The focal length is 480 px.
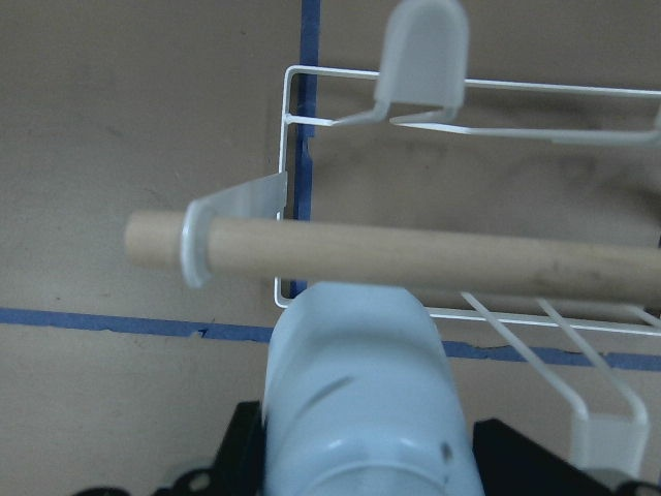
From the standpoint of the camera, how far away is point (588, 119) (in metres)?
0.263

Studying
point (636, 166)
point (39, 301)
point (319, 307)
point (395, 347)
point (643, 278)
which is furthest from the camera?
point (39, 301)

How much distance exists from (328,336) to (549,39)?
0.692 ft

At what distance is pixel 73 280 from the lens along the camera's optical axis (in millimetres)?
290

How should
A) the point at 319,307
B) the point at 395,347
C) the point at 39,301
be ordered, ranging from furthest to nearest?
the point at 39,301
the point at 319,307
the point at 395,347

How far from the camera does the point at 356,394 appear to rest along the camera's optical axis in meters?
0.129

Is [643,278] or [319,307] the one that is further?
[319,307]

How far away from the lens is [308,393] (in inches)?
5.38

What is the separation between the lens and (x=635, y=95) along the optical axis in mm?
259

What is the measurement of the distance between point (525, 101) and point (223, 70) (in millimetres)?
166

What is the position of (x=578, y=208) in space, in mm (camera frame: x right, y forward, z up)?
(140, 272, 23)

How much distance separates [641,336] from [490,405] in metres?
0.098

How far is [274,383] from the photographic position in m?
0.154

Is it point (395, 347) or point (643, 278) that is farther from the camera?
point (395, 347)

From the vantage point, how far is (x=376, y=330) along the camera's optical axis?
5.93 inches

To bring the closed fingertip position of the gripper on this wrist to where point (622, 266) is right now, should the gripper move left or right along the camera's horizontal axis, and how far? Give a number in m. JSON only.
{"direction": "right", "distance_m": 0.050}

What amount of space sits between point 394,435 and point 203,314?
0.642 feet

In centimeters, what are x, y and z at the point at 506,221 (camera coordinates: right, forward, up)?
(9.9, 27.5, 1.5)

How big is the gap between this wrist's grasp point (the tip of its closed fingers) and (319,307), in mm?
41

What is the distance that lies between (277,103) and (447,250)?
19.1 cm

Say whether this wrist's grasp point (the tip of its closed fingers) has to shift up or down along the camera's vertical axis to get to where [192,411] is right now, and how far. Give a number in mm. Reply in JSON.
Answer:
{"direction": "down", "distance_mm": 46}

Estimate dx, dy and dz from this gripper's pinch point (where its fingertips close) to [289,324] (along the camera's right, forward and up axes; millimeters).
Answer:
(-27, 14, 30)

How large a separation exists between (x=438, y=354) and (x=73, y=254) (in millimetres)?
232

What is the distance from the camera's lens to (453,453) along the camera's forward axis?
12.3cm

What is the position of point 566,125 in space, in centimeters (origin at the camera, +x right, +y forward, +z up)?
(12.9, 26.4, 6.7)

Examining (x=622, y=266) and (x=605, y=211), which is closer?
(x=622, y=266)

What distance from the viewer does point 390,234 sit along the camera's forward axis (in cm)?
10.4
